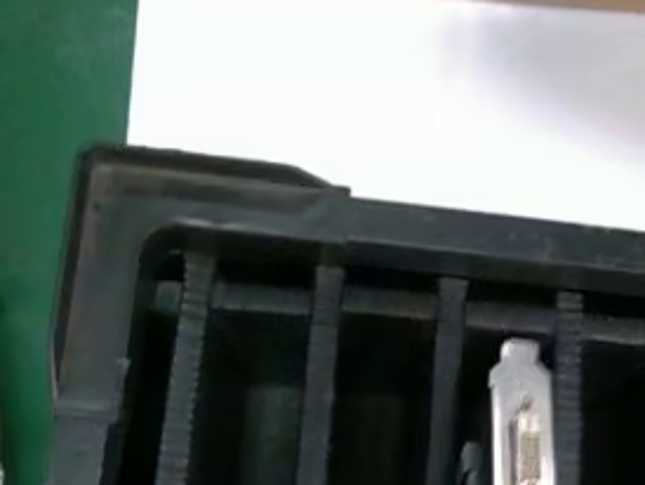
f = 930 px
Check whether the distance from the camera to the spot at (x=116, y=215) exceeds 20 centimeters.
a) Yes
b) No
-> a
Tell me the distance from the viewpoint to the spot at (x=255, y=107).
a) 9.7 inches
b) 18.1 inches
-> b
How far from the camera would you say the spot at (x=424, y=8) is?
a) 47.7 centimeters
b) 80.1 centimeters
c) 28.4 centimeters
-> a
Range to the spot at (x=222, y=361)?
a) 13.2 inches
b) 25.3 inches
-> a
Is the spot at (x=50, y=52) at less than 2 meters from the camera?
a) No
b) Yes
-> b
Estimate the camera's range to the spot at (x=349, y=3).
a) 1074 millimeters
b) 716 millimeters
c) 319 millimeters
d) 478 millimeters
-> d
